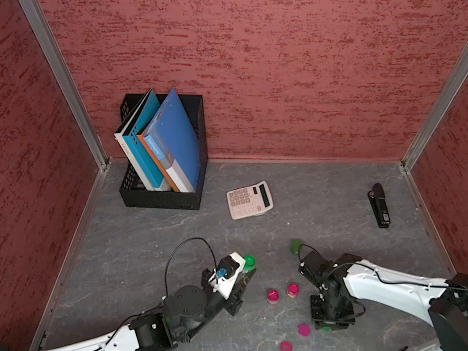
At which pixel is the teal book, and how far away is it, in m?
(149, 105), 0.964 m
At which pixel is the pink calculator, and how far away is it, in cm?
(255, 199), 108.7 cm
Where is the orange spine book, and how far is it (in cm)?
(142, 137), 87.8 cm
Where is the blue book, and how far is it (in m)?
(174, 139), 1.063 m
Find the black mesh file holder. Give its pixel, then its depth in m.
(133, 188), 1.137 m
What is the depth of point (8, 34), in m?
0.769
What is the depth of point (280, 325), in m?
0.853
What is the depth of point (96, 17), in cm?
86.4
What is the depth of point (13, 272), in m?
0.790
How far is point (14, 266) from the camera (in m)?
0.791
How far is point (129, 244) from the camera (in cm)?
100.5
